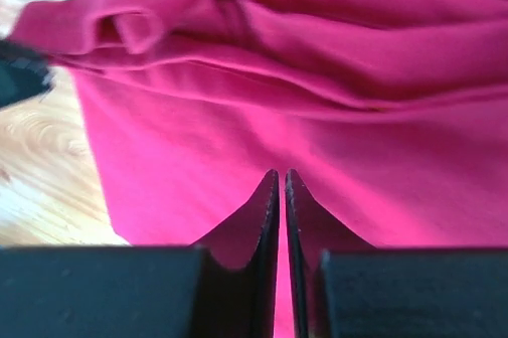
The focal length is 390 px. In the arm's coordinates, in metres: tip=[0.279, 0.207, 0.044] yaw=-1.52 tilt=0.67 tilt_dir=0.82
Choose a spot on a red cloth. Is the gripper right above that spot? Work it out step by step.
Red cloth: pixel (391, 45)
Going straight down, the gripper lands at: (302, 164)
Error right in the image ≈ 0.033 m
Error up in the image ≈ 0.052 m
Image right, in the arm's axes = (cos(yaw), sin(yaw)) = (cos(-1.52), sin(-1.52)) = (0.051, -0.999)
Image up, in the arm's axes = (-sin(yaw), cos(yaw)) = (0.999, 0.051)
Move = error right × image right + error up × image up = 0.033 × (0.051, -0.999) + 0.052 × (0.999, 0.051) = (0.054, -0.030) m
Target = tip + move = (0.279, 0.207) + (0.054, -0.030) = (0.333, 0.177) m
Distance to move = √(0.054² + (-0.030)²) = 0.062 m
Lined up (within 0.02 m)? 0.062 ≥ 0.02, so no
